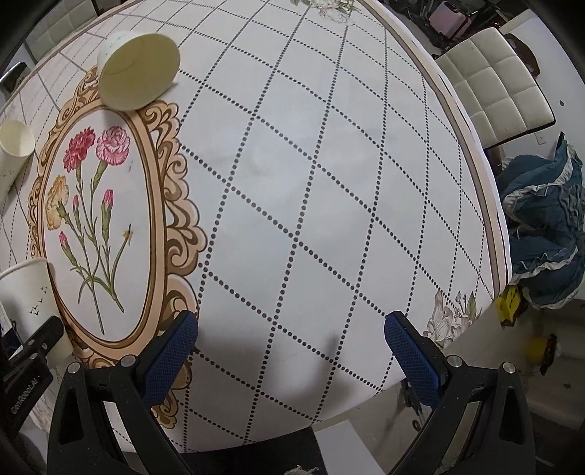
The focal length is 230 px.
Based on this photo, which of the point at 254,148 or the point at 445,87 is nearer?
the point at 254,148

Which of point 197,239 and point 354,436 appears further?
point 354,436

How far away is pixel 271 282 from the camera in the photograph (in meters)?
0.159

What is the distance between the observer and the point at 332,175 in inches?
6.64

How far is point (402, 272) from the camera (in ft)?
0.587

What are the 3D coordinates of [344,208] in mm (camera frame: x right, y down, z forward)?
(42, -31, 170)

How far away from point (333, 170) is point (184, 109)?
0.451ft

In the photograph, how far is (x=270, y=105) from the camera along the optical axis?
0.161 metres

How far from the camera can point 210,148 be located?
15.3 cm

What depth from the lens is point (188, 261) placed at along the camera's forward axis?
149 mm

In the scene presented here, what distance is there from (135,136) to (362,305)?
0.239m

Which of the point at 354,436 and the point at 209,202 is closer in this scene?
the point at 209,202

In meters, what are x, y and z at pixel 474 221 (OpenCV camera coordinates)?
(0.219, -0.031, 0.201)

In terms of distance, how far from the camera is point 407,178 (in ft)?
0.598

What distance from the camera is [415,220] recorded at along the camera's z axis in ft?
0.599

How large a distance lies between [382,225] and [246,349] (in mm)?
147

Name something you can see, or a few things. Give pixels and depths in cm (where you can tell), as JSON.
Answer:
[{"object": "tablecloth", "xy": [329, 183], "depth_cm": 16.8}, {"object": "white padded chair", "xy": [494, 95]}]

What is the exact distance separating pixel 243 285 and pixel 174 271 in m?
0.052
